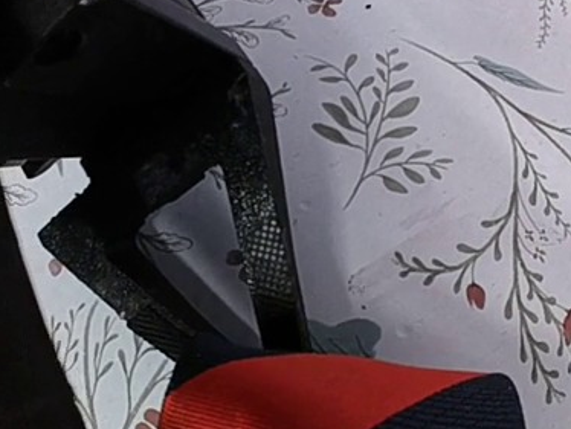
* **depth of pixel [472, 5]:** 16.3 cm
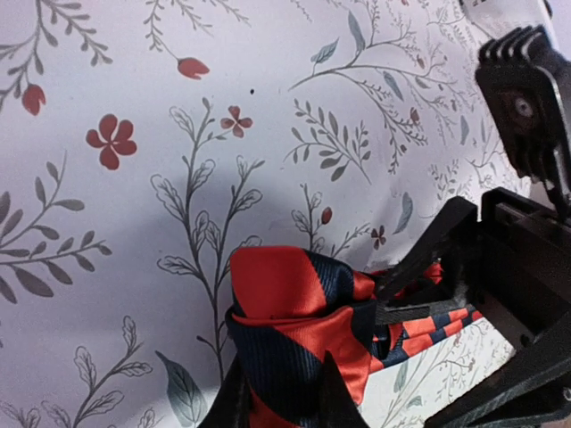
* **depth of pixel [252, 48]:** 11.4 cm
